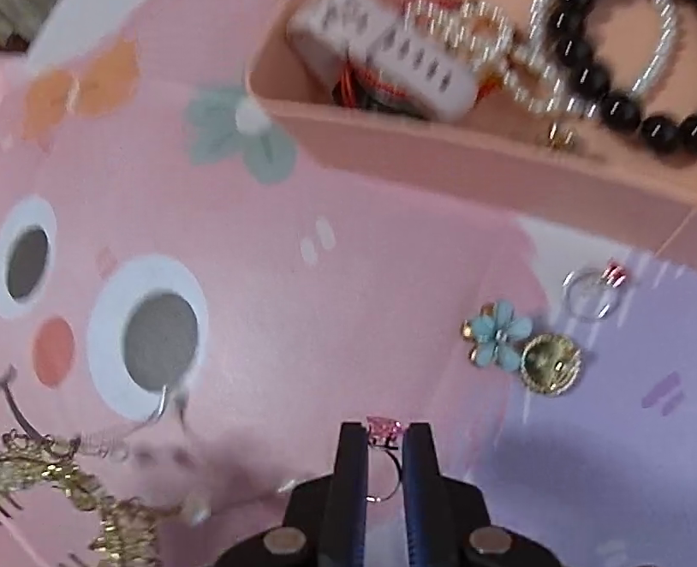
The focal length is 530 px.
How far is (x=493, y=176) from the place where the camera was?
0.147m

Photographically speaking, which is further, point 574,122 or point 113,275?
point 113,275

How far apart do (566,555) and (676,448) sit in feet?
0.160

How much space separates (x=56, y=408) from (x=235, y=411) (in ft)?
0.341

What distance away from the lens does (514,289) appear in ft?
0.537

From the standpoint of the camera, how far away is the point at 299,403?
0.586ft

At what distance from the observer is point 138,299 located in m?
0.212

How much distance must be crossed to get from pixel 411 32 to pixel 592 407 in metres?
0.125

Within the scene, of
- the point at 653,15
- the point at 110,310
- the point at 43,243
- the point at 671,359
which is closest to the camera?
the point at 671,359

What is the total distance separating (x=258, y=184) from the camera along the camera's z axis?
20.5cm

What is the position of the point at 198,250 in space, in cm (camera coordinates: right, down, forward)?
(-6.1, -1.4, 20.7)

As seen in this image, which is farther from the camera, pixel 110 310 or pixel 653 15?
pixel 110 310

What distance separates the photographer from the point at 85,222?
0.772 ft

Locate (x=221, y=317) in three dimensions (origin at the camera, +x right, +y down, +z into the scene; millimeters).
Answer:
(-49, 13, 197)

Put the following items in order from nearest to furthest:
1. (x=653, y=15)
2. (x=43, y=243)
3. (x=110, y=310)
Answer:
(x=653, y=15), (x=110, y=310), (x=43, y=243)

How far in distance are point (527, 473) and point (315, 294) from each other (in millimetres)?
94

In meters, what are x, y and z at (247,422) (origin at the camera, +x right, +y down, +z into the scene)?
(-0.037, 0.050, 0.183)

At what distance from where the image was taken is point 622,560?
0.132 m

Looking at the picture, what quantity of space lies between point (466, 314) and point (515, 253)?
0.026m

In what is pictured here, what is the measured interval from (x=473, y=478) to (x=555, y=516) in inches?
1.16

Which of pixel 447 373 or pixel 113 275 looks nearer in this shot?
pixel 447 373

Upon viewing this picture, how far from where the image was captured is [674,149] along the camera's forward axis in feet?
0.469

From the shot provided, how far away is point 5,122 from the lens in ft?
0.953
